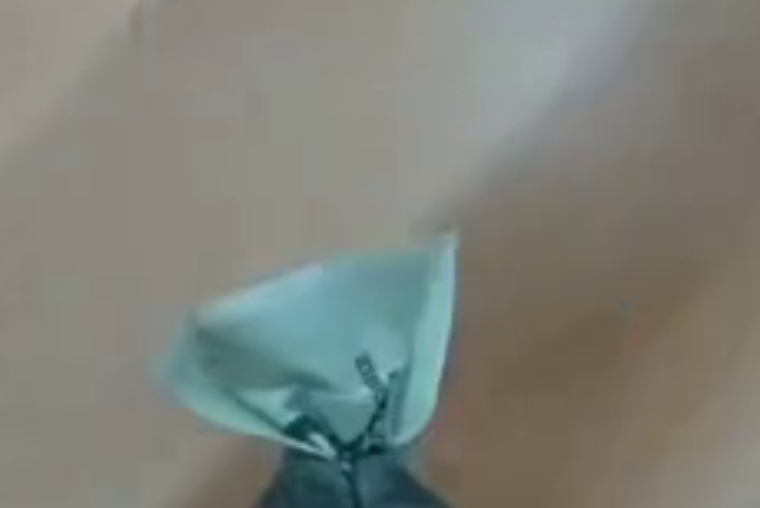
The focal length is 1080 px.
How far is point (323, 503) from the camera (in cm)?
9.4
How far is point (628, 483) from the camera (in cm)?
13.0
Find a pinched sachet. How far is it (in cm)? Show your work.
Location: (330, 350)
Edge pixels: (179, 398), (450, 334)
Size in the image = √((450 − 179)² + (398 − 334)²) = 278 px
Physical size ≈ 3.3 cm
Depth = focal length × physical size / size in the image = 1080 × 3.3 / 278 = 12.8 cm
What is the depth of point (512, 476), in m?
0.13
